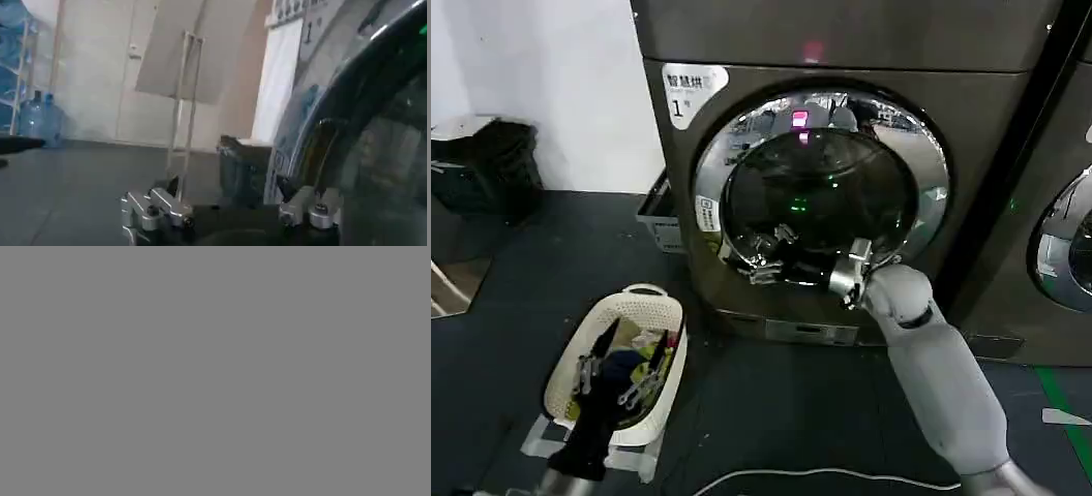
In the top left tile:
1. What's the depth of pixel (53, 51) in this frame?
2.782 meters
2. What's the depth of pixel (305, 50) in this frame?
0.407 meters
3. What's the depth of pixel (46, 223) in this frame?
1.036 meters
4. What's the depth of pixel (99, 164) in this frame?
2.034 meters
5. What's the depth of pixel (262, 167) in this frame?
1.351 meters
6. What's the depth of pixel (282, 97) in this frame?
1.858 meters
